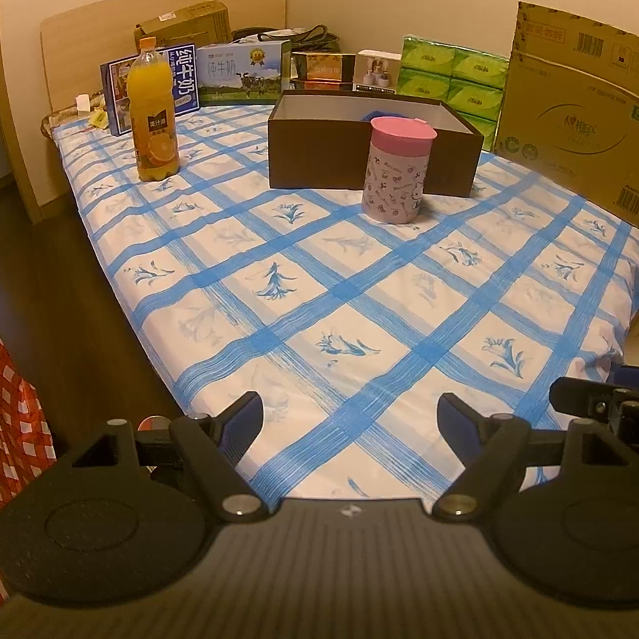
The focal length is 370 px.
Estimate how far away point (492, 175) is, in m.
0.69
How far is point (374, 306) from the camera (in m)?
0.39
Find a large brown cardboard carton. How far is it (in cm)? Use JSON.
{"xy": [593, 96], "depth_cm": 53.5}
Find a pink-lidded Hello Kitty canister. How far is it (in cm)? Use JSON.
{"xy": [400, 147], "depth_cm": 43.8}
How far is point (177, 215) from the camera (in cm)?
49.6
